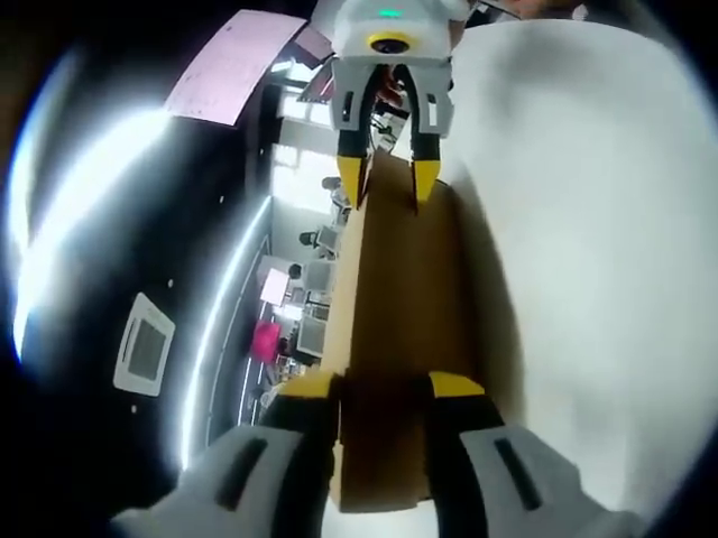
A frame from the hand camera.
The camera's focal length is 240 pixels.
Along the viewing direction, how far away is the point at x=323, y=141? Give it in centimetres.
It's roughly 423.2 cm from the lens.
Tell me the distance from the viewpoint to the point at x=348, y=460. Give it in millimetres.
Close to 79 mm.
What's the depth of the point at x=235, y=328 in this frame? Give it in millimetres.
4404 mm, roughly.
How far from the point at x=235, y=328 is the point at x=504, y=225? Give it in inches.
About 215.0 in.
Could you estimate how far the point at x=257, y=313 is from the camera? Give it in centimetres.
494.9 cm from the camera.
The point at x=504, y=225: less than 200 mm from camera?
yes
